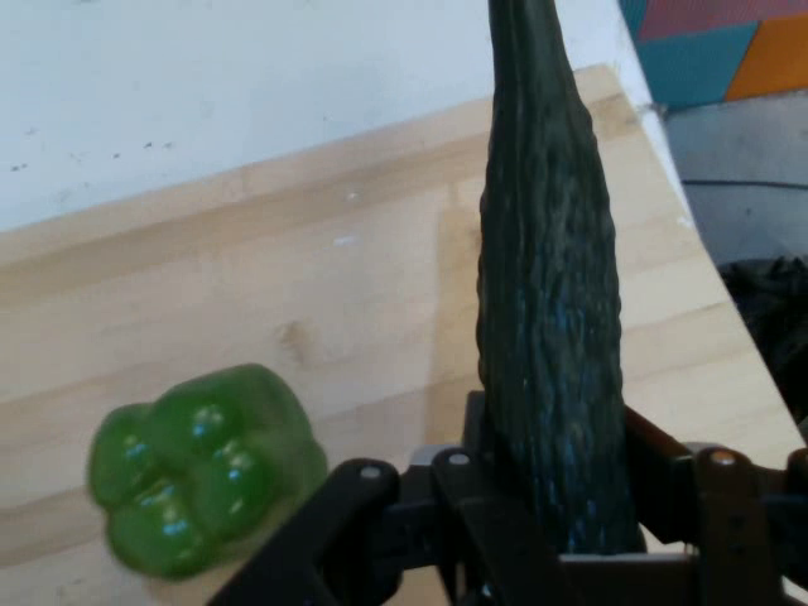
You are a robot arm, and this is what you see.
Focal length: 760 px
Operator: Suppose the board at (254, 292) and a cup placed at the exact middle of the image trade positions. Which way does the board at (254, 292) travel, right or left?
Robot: right
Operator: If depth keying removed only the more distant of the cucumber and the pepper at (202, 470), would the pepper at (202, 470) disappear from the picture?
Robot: yes
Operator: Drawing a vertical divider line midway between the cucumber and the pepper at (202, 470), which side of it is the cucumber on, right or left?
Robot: right
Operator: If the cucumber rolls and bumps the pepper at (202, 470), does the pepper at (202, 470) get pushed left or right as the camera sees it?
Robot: left
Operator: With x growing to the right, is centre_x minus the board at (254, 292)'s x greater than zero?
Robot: yes
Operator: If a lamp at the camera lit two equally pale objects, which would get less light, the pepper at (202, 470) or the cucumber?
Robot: the pepper
